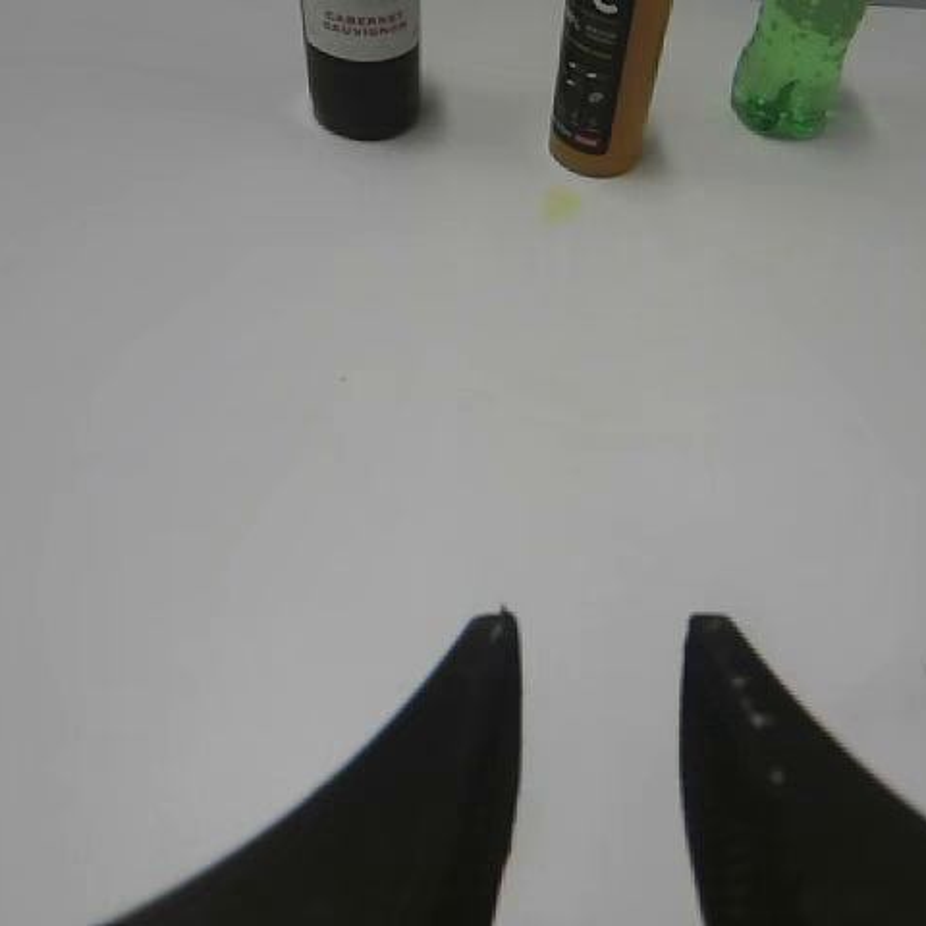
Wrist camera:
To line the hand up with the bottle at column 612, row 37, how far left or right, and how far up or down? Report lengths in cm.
Right: 0.7 centimetres, up: 9.1 centimetres.
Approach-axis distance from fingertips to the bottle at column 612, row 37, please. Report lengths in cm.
39.2 centimetres.
